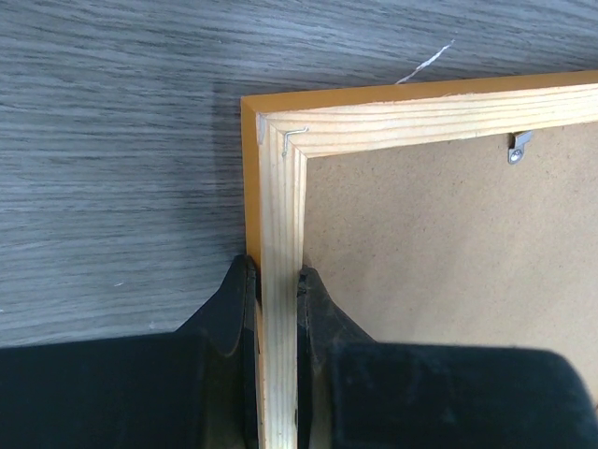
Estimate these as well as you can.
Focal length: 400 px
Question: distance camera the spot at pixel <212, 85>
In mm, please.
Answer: 114

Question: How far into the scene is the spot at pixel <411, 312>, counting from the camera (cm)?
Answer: 20.0

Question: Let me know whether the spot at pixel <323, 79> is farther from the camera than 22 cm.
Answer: Nope.

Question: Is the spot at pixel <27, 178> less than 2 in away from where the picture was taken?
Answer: Nope.

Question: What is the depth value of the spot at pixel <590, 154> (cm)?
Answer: 18.8

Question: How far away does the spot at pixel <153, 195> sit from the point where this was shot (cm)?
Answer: 12.4

